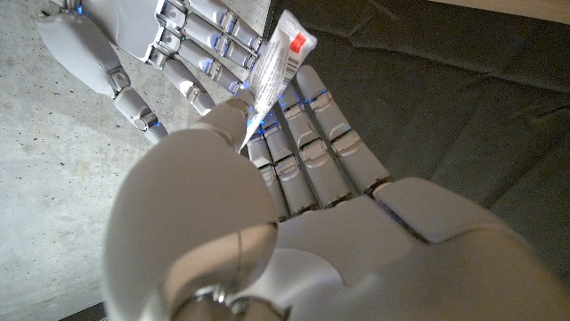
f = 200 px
Of the two, the point at x=85, y=102 and the point at x=105, y=164, the one nearest the camera is the point at x=85, y=102.
Measured from the camera, the closer of the point at x=114, y=134 and the point at x=61, y=300 is the point at x=114, y=134.
The camera sees the point at x=85, y=101 at a depth of 57.3cm.
The depth of the point at x=339, y=79 is 53.7cm.
The point at x=56, y=135 has a depth from the camera of 57.4cm.
